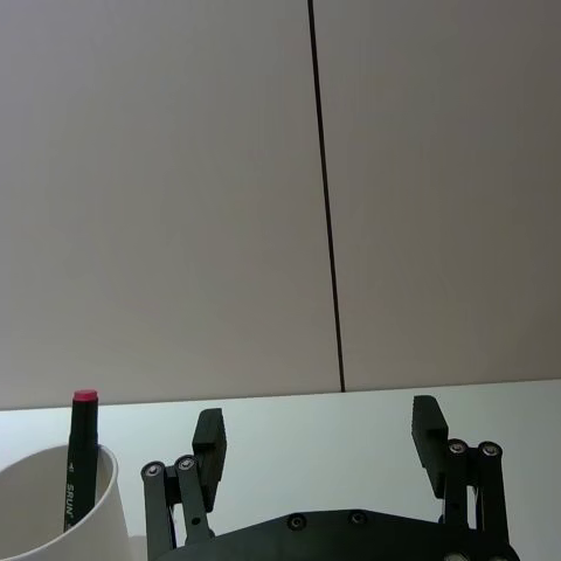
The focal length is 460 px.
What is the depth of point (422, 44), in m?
0.372
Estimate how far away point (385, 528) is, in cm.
11.1
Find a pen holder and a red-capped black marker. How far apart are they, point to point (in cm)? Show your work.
Pen holder: pixel (34, 516), depth ≈ 30.5 cm
Red-capped black marker: pixel (78, 459), depth ≈ 28.8 cm
Gap across the image ≈ 5.9 cm
Depth gap = 30.5 - 28.8 = 1.7 cm
Distance = sqrt(gap across the image^2 + depth gap^2) = sqrt(5.9^2 + 1.7^2) = 6.1 cm
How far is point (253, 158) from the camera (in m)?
0.419
